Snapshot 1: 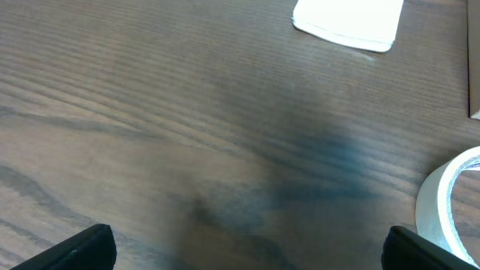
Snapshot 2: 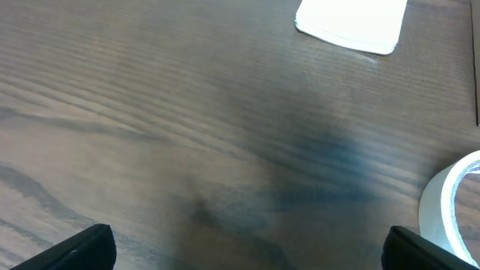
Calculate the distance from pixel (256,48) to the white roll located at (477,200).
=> 0.182 m.
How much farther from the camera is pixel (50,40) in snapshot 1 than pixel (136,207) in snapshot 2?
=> 0.064 m.
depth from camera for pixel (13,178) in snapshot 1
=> 0.192 m.
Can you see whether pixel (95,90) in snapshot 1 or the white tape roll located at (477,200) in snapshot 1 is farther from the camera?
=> Pixel (95,90) in snapshot 1.
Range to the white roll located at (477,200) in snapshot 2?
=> 0.174 m.
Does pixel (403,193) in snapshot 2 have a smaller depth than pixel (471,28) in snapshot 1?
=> Yes.
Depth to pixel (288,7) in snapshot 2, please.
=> 0.255 m.
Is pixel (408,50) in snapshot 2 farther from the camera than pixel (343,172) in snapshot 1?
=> Yes.
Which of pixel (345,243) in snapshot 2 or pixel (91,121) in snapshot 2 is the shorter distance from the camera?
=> Pixel (345,243) in snapshot 2.
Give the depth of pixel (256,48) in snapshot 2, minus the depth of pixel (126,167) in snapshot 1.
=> 0.043 m.
